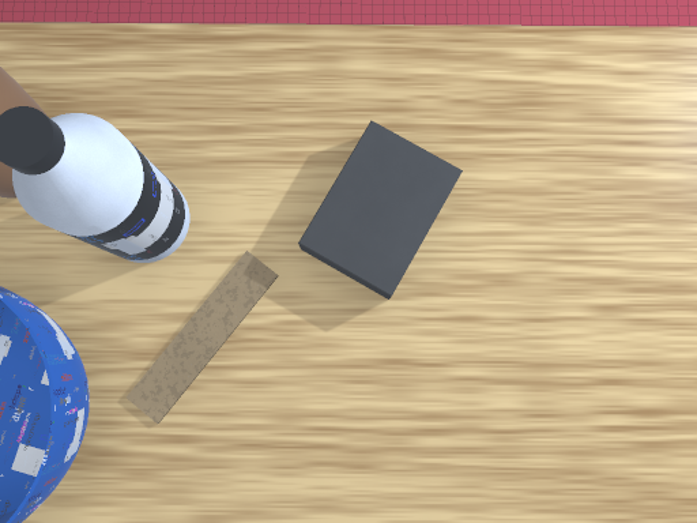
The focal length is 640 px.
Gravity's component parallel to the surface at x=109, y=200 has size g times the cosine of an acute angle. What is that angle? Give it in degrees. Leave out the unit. 29
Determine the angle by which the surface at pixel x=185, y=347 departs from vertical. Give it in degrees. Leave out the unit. 90
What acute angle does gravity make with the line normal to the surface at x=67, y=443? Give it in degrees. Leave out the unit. 85
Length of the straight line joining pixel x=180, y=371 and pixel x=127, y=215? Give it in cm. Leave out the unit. 14
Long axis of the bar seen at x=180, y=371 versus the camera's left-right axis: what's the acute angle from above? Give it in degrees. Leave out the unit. 52
